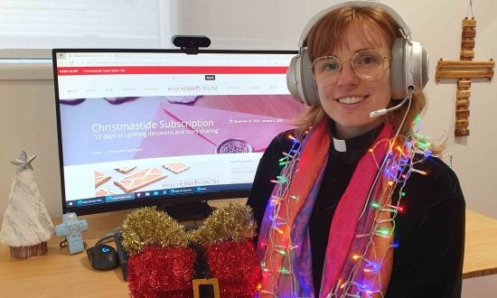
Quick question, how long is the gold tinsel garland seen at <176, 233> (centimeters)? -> I'd say 21.3 centimeters.
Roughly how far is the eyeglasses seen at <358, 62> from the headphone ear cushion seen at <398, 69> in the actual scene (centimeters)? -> 7.0 centimeters or so.
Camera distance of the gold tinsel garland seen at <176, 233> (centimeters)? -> About 114.6 centimeters from the camera.
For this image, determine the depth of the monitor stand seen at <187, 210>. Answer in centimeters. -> Around 166.0 centimeters.
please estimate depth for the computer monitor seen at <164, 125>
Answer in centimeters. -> It's 159.3 centimeters away.
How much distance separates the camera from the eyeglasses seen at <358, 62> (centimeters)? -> About 125.7 centimeters.
